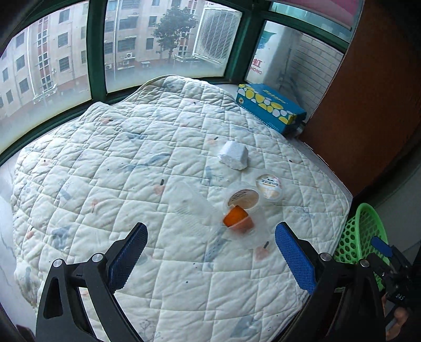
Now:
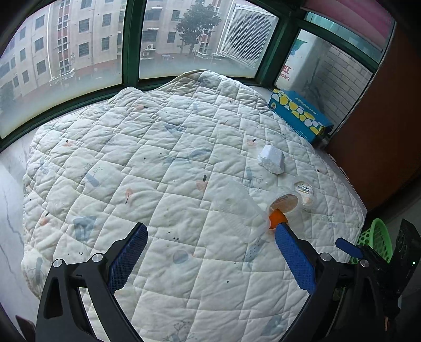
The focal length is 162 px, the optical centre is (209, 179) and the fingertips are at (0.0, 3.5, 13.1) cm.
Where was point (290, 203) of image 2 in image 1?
[252, 198]
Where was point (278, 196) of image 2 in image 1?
[232, 193]
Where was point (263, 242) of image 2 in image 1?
[224, 241]
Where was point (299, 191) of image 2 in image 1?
[263, 185]
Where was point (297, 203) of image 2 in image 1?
[259, 198]
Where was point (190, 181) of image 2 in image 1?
[148, 187]
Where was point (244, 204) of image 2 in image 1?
[201, 204]
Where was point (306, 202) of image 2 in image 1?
[271, 195]
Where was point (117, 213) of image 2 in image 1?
[86, 222]
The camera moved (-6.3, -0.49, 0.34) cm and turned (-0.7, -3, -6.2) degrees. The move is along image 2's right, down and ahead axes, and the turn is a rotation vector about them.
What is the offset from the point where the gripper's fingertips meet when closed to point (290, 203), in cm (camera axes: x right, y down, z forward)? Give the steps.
Match in image 1: (252, 198)
Lens distortion: too large to triangulate
Depth by eye ≈ 25.6 cm
Right of the camera ≈ 14.1 cm
Down from the camera ≈ 4.2 cm
Offset = (right, down, depth) - fingertips = (14.1, 4.2, 25.6) - (0.0, 3.5, 13.1) = (14.1, 0.7, 12.5) cm
Would closing now pinch that exact spot? no
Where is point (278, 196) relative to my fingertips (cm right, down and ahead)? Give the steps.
Match in image 1: (232, 193)
Lens distortion: too large to triangulate
Depth by eye ≈ 24.4 cm
Right of the camera ≈ 11.0 cm
Down from the camera ≈ 2.8 cm
Offset = (right, down, depth) - fingertips = (11.0, 2.8, 24.4) - (0.0, 3.5, 13.1) = (11.0, -0.7, 11.3) cm
Would closing now pinch that exact spot? no
